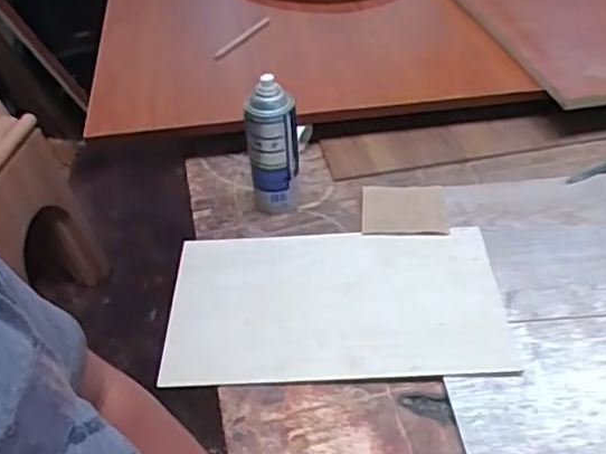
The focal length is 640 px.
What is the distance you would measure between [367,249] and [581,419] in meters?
0.301

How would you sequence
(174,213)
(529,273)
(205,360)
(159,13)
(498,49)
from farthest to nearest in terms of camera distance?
1. (174,213)
2. (159,13)
3. (498,49)
4. (529,273)
5. (205,360)

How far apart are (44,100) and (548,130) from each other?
1.943 meters

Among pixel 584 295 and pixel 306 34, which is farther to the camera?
pixel 306 34

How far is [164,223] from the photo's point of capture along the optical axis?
2.163 metres

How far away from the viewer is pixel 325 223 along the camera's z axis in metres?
0.838

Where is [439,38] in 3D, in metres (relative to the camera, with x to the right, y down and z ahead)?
(0.225, -0.310, 1.046)

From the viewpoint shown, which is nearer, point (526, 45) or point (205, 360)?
point (205, 360)

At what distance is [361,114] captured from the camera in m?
0.936

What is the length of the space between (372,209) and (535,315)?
24.4 cm

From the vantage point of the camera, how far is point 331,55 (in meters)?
1.080

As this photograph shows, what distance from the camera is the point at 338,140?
0.959 metres

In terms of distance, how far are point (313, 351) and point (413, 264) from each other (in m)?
0.177

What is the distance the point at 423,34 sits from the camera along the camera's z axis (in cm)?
104.4

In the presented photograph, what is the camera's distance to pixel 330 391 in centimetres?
65.4

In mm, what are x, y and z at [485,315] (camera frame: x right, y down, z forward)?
(204, 99, 711)

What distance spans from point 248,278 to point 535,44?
0.621 m

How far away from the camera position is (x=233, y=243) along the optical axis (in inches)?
32.27

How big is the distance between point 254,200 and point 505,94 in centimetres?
40.2

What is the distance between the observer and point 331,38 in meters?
1.106

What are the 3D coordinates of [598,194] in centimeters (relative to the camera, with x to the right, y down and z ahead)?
(40.0, -4.5, 85.9)

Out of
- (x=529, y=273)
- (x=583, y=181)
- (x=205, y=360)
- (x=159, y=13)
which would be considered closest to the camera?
(x=205, y=360)
